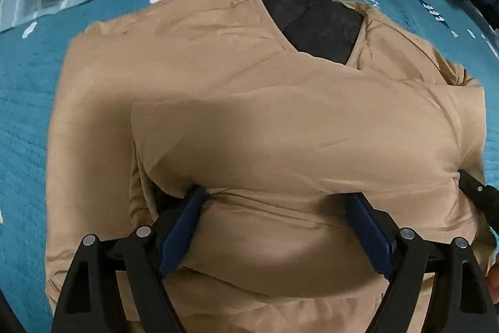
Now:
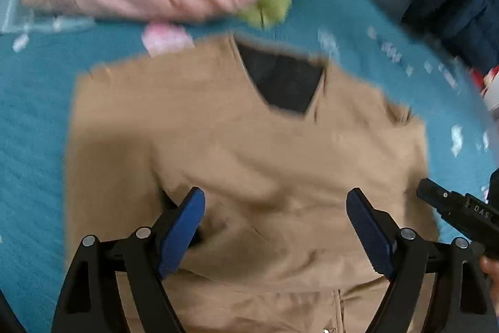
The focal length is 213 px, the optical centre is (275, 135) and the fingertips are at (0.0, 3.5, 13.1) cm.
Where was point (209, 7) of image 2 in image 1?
out of view
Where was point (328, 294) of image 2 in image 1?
[368, 301]
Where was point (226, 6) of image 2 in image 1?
out of view
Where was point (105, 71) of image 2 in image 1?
[98, 27]
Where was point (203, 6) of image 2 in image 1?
out of view
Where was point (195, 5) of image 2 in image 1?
out of view
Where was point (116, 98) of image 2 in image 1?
[110, 55]
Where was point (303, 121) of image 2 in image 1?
[346, 68]
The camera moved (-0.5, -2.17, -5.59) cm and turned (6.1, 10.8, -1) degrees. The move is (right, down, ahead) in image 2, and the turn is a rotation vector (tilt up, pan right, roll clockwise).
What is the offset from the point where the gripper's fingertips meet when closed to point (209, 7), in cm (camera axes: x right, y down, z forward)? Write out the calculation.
In image 1: out of view, so can't triangulate
Depth by eye ≈ 21.9 cm
Right of the camera ≈ -8.1 cm
Down from the camera ≈ -15.8 cm
From the fingertips = (right, down, depth) - fingertips = (-8.1, -15.8, 21.9) - (0.0, 3.5, 13.1) = (-8.1, -19.3, 8.8) cm
Is that point where the fingertips would close? no
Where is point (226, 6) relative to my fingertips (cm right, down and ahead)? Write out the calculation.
In image 1: out of view, so can't triangulate
Depth by eye ≈ 22.3 cm
Right of the camera ≈ -6.1 cm
Down from the camera ≈ -15.9 cm
From the fingertips = (right, down, depth) - fingertips = (-6.1, -15.9, 22.3) - (0.0, 3.5, 13.1) = (-6.1, -19.4, 9.2) cm
Is that point where the fingertips would close? no
